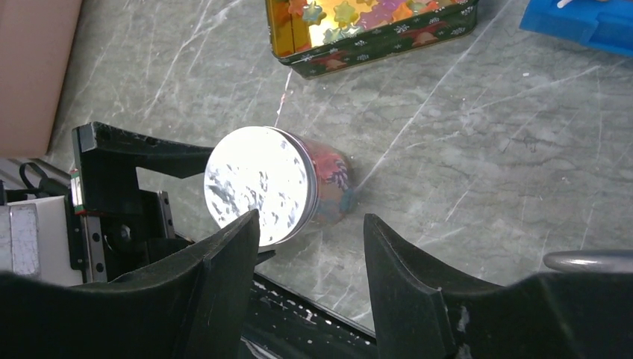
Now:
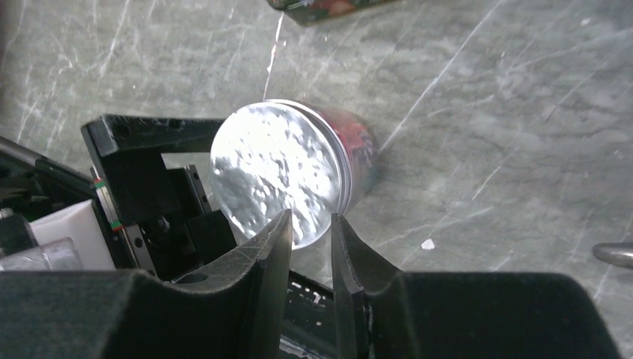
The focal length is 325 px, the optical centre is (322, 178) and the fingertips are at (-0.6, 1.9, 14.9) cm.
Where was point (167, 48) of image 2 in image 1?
[199, 96]
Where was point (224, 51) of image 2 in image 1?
[244, 98]
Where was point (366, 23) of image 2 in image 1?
[356, 76]
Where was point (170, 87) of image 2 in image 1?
[198, 126]
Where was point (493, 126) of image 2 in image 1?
[460, 156]
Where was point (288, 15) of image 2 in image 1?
[295, 70]
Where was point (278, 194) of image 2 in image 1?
[259, 199]
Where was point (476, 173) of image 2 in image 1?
[447, 197]
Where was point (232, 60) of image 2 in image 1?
[250, 105]
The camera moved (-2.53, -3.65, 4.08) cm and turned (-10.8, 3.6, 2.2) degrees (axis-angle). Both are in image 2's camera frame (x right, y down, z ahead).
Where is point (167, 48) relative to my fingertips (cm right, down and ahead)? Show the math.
Same point in image 1: (199, 96)
Lens distortion: small
With the camera's turn undone = (199, 96) rotated by (10.8, -3.6, -2.2) degrees = (161, 29)
Disparity in y = 29 - 48 = -19 px
Pixels from centre = 29 - 178 = -149 px
Depth = (focal length * move down - pixels from centre * move ahead) / disparity = (325 * (-3.65) - (-149) * 4.08) / (-19) = (-1186.25 - (-607.92)) / (-19) = -578.33 / (-19) = 30.4 cm
Right of the camera = (x - centre x) * depth / focal length = (167 - 322) * 30.4 / 325 = -14.5 cm
Down from the camera = (y - centre y) * depth / focal length = (48 - 178) * 30.4 / 325 = -12.2 cm
From the fingertips = (right, down, depth) - fingertips = (-14.5, -12.2, 30.4) - (-0.6, 1.9, 14.9) = (-13.9, -14.1, 15.5) cm
Would closing now pinch that exact spot? no
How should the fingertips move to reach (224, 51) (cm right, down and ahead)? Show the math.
Same point in image 1: (244, 98)
Lens distortion: small
With the camera's turn undone = (244, 98) rotated by (10.8, -3.6, -2.2) degrees = (211, 31)
Disparity in y = 31 - 51 = -20 px
Pixels from centre = 31 - 178 = -147 px
Depth = (focal length * move down - pixels from centre * move ahead) / disparity = (325 * (-3.65) - (-147) * 4.08) / (-20) = (-1186.25 - (-599.76)) / (-20) = -586.49 / (-20) = 29.3 cm
Right of the camera = (x - centre x) * depth / focal length = (224 - 322) * 29.3 / 325 = -8.8 cm
Down from the camera = (y - centre y) * depth / focal length = (51 - 178) * 29.3 / 325 = -11.4 cm
From the fingertips = (right, down, depth) - fingertips = (-8.8, -11.4, 29.3) - (-0.6, 1.9, 14.9) = (-8.2, -13.3, 14.4) cm
Would closing now pinch that exact spot? no
